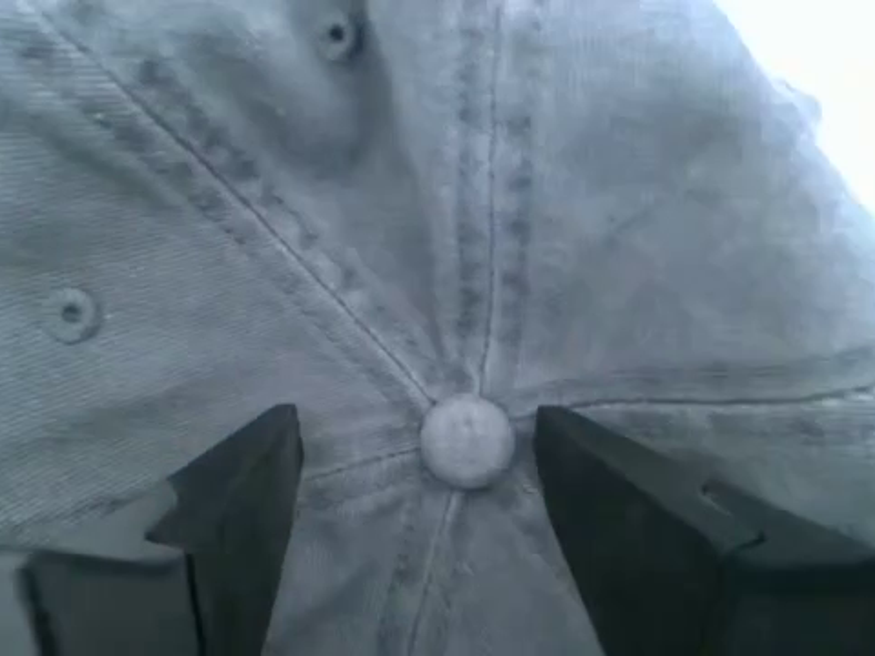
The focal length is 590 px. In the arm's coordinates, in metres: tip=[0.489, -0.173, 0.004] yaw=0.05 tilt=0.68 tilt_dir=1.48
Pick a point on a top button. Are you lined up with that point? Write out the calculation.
Top button: pixel (467, 443)
Where the gripper would land if lowered vertically: (422, 436)
Gap right in the image: about 0.008 m
Gap up in the image: about -0.001 m
Image right, in the arm's axes = (cos(yaw), sin(yaw)) = (cos(0.05), sin(0.05)) = (0.999, 0.050)
Image up, in the arm's axes = (-sin(yaw), cos(yaw)) = (-0.050, 0.999)
Move = gap right * image right + gap up * image up = 0.008 * (0.999, 0.050) + (-0.001) * (-0.050, 0.999) = (0.008, -0.001) m
Target = tip + move = (0.489, -0.173) + (0.008, -0.001) = (0.497, -0.174) m
Distance to move = sqrt(0.008^2 + (-0.001)^2) = 0.008 m
Lined up (within 0.02 m)? 0.008 < 0.02, so yes
